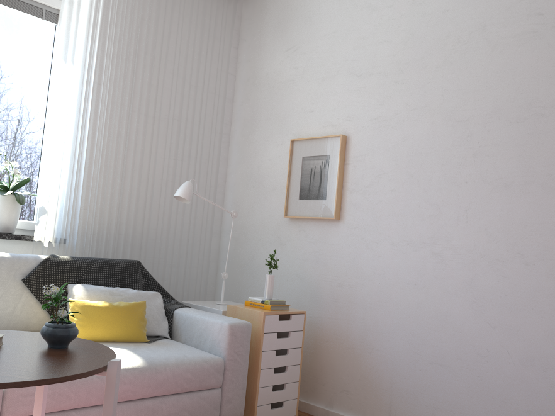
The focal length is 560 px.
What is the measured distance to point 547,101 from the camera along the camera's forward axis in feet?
8.70

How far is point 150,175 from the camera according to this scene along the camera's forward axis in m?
3.66

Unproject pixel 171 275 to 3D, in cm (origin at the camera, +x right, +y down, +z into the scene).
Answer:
(-73, 46, 381)

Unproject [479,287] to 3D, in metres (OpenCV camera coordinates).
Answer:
(1.00, 0.39, 2.77)

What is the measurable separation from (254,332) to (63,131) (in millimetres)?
1605

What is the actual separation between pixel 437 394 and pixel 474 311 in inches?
18.6

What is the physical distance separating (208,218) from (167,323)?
115 cm

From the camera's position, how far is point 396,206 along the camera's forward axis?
10.4ft

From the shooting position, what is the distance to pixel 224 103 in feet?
13.4

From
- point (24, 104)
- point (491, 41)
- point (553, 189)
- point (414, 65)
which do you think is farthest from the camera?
point (24, 104)

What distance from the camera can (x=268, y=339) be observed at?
9.86ft

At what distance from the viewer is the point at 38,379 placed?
3.74 ft

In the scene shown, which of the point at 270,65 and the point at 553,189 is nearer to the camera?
the point at 553,189

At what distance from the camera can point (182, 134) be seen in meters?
3.84

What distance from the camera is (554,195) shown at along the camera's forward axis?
258 cm

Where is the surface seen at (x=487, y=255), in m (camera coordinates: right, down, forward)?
(1.04, 0.24, 2.76)

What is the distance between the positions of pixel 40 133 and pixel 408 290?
241cm

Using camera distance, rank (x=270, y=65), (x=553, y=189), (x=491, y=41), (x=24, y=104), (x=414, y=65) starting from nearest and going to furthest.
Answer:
(x=553, y=189), (x=491, y=41), (x=414, y=65), (x=24, y=104), (x=270, y=65)

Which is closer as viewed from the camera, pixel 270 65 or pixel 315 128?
pixel 315 128

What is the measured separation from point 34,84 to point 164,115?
81 centimetres

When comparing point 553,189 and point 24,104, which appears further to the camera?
point 24,104

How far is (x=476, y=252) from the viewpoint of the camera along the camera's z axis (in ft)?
9.20

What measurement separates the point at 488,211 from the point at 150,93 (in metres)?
2.22
